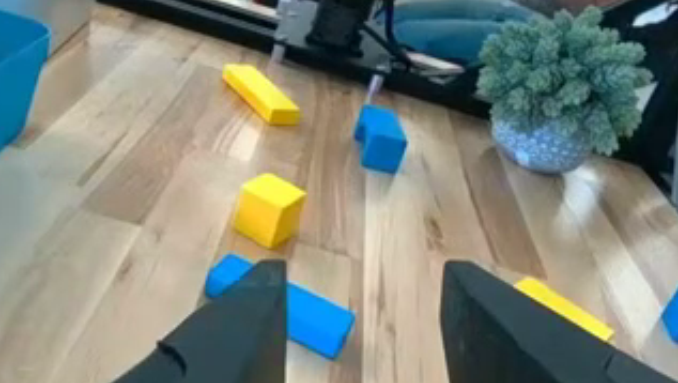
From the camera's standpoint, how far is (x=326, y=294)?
0.39 m

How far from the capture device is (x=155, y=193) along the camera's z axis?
42.3 centimetres

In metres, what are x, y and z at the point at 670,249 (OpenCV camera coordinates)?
(0.278, 0.048, 0.592)

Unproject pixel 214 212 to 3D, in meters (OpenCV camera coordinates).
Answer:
(-0.077, 0.013, 0.427)

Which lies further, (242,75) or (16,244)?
(242,75)

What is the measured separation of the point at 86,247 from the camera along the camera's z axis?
360 mm

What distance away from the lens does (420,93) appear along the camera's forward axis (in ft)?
2.41

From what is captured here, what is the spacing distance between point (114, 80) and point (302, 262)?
0.821 feet

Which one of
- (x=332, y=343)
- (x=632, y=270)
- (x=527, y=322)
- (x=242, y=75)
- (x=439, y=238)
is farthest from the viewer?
(x=242, y=75)

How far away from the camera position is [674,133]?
0.74m

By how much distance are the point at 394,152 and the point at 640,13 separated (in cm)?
33.6

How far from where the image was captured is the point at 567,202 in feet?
2.01

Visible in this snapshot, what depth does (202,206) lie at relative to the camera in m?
0.43

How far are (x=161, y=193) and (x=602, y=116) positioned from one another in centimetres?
37.7

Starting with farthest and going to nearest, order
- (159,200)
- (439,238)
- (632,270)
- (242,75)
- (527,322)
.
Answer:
(242,75) > (632,270) > (439,238) > (159,200) > (527,322)

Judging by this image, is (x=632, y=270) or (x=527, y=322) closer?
(x=527, y=322)

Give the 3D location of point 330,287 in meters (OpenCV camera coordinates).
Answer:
(-0.005, 0.055, 0.397)

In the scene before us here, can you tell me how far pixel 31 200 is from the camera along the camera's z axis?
379 millimetres

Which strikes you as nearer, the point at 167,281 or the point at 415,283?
the point at 167,281

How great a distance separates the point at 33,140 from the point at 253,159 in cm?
15.0

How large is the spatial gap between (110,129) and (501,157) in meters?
0.36

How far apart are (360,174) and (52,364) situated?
298 millimetres

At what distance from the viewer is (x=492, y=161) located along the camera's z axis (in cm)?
64.3
